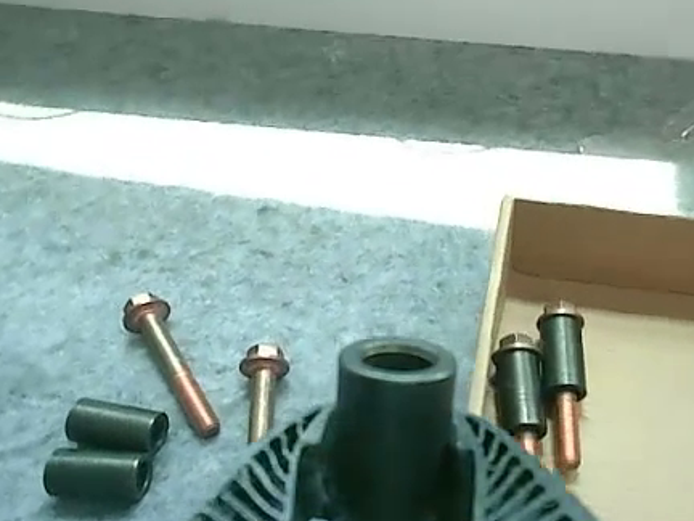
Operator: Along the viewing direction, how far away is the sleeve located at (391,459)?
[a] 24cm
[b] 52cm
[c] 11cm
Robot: c
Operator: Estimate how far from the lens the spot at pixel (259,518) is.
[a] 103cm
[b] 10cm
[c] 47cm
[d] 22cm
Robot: b
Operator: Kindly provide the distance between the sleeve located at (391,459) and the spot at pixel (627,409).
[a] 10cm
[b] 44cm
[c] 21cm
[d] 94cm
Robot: c
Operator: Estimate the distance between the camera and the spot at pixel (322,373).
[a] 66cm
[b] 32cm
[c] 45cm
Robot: b
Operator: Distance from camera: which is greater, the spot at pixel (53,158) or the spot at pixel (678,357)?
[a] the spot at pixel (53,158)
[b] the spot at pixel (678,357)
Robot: a
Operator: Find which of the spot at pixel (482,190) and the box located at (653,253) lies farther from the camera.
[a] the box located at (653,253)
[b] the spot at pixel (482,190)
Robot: b
